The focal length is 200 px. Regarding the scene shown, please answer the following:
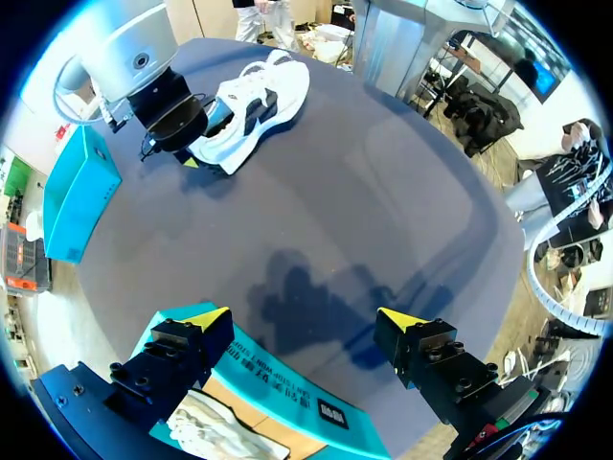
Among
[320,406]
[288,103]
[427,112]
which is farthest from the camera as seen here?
[427,112]

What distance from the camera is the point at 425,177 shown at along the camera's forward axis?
364mm

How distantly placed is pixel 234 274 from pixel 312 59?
0.627 meters

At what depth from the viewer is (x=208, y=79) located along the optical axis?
43.0cm

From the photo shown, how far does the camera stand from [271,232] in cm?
33.3

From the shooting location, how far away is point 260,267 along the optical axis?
31.9 cm

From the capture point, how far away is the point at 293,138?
374 mm

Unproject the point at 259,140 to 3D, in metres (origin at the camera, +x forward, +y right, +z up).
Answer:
(0.372, -0.093, 0.190)

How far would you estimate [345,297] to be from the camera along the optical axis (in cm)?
31.2

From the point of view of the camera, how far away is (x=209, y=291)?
0.308 meters

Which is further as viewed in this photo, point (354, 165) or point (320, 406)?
point (354, 165)

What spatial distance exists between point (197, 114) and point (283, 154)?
210mm

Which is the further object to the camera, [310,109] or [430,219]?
[310,109]

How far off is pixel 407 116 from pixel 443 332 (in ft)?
1.701

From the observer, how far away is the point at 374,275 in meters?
0.320

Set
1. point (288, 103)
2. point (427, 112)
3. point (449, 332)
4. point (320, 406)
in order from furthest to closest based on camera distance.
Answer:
point (427, 112) > point (288, 103) > point (320, 406) > point (449, 332)

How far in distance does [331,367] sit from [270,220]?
27.1 centimetres

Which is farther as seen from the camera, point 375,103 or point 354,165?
point 375,103

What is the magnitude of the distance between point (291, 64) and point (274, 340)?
506 mm

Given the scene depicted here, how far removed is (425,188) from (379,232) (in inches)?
6.00

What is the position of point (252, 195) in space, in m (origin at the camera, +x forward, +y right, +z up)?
(0.346, -0.093, 0.069)

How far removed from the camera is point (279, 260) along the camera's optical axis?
0.323 metres

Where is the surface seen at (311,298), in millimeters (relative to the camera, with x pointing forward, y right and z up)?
(311, 11, -102)
